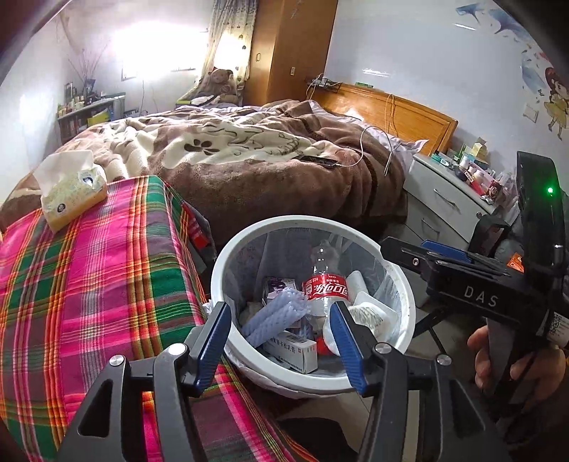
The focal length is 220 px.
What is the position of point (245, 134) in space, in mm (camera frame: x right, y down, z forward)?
(-137, -432, 730)

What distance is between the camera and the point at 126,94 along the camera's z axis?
4.836ft

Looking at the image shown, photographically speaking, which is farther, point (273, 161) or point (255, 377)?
point (273, 161)

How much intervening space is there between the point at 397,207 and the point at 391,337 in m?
0.754

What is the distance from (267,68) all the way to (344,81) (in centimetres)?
69.9

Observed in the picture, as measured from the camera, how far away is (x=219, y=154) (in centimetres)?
64.6

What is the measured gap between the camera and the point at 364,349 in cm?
7.7

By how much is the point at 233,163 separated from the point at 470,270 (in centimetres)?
63.5

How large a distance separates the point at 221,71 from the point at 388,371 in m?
2.677

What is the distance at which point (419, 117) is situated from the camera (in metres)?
0.890

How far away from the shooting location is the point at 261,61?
60.62 inches

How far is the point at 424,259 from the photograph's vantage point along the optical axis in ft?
0.380

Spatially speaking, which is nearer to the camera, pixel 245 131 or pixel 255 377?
pixel 255 377

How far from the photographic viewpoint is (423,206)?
2.397 ft

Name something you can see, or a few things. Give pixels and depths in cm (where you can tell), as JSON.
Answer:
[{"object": "small box", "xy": [293, 350], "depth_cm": 24.2}, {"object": "bin", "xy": [402, 281], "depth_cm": 24.8}, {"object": "tissue box", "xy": [73, 193]}, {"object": "bench", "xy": [89, 285]}]

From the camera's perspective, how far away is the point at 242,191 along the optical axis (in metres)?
0.532

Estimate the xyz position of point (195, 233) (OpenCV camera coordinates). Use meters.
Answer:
(-0.202, -0.037, 0.477)

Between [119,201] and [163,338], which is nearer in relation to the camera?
[163,338]
